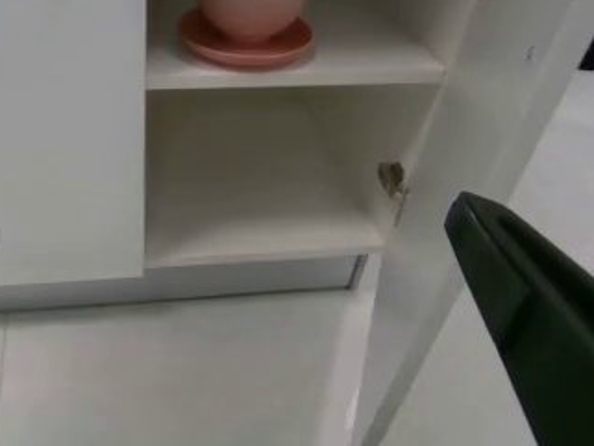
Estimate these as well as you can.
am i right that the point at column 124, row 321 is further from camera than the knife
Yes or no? not in the image
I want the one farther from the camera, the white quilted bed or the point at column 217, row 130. no white quilted bed in this image
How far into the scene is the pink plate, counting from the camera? 0.757m
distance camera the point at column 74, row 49 0.619m
